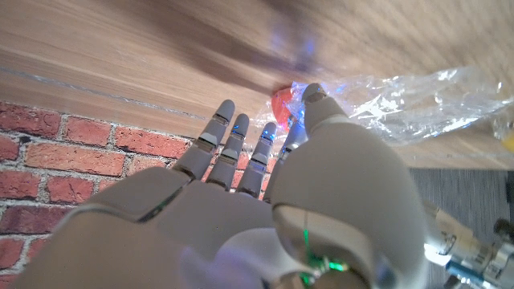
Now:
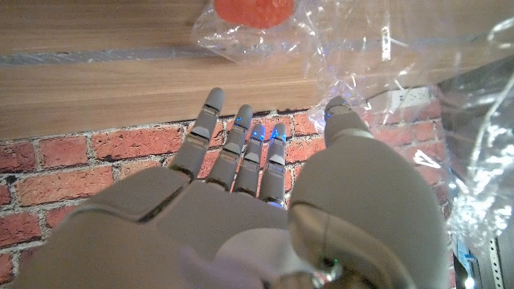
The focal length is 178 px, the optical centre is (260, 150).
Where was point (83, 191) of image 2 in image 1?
[93, 168]
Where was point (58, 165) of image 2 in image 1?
[78, 141]
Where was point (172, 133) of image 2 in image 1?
[181, 144]
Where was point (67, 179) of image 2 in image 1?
[82, 154]
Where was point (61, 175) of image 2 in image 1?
[78, 150]
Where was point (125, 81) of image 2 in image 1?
[195, 122]
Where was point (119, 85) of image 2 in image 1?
[188, 122]
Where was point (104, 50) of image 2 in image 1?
[207, 117]
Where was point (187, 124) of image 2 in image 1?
[194, 141]
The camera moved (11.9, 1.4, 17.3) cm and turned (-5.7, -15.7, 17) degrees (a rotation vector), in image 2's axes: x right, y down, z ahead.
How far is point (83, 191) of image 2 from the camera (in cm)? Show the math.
Same point in image 1: (93, 168)
Lens distortion: small
With the camera's turn undone = (93, 168) rotated by (5.7, 15.7, -17) degrees = (176, 182)
Parallax in x = 176 - 83 = 93 px
Pixels from centre = 176 - 260 = -84 px
Depth = (focal length · move right - pixels from centre · move ahead) / parallax = (178 · 11.9 - (-84) · 17.3) / 93 = (2118.2 - (-1453.2)) / 93 = 3571.4 / 93 = 38.4 cm
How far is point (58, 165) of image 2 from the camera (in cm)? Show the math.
Same point in image 1: (78, 141)
Lens distortion: small
With the camera's turn undone = (78, 141) rotated by (5.7, 15.7, -17) degrees = (159, 164)
Parallax in x = 159 - 58 = 101 px
Pixels from centre = 159 - 260 = -101 px
Depth = (focal length · move right - pixels from centre · move ahead) / parallax = (178 · 11.9 - (-101) · 17.3) / 101 = (2118.2 - (-1747.3)) / 101 = 3865.5 / 101 = 38.3 cm
